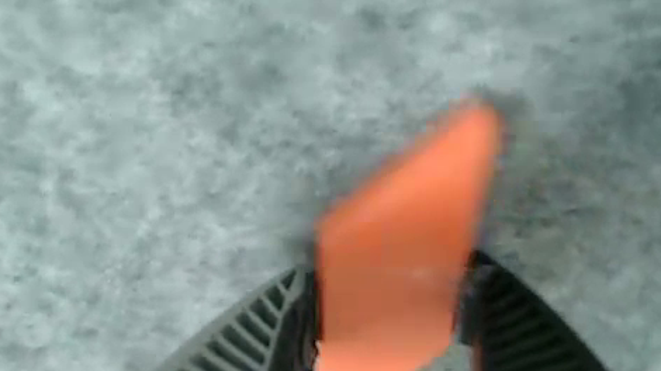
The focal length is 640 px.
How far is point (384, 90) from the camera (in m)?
0.109
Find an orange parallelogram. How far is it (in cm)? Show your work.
Pixel: (402, 233)
Edges: (315, 245), (462, 282)
Apparent span = sqrt((462 - 315)^2 + (282 - 245)^2) = 152 px
True span: about 2.8 cm
Distance from the camera = focal length * true span / apparent span = 640 * 2.8 / 152 = 11.8 cm
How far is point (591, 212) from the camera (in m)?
0.122
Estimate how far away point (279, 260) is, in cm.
13.0
